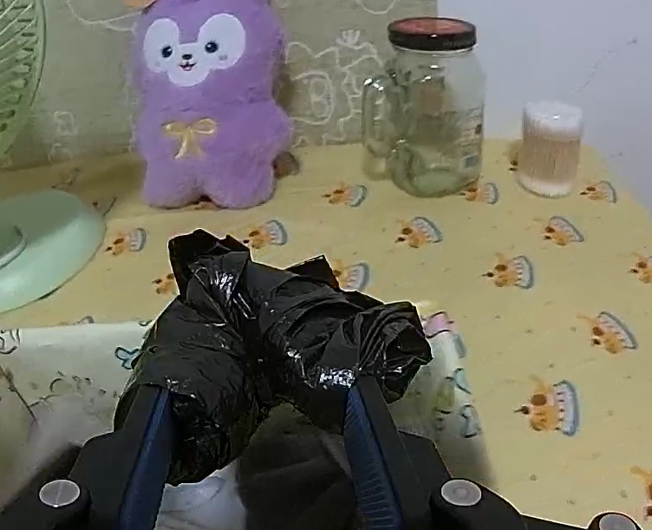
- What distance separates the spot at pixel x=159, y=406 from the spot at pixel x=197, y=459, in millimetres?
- 20 mm
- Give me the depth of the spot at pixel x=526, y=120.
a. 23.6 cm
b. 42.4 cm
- b.
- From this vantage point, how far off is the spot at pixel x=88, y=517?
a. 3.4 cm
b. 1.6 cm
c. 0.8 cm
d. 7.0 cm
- d.
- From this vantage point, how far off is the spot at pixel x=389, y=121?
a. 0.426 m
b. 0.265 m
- a.
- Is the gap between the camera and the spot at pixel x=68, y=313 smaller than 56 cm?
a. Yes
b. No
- a.
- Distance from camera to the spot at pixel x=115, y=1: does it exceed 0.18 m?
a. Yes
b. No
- a.
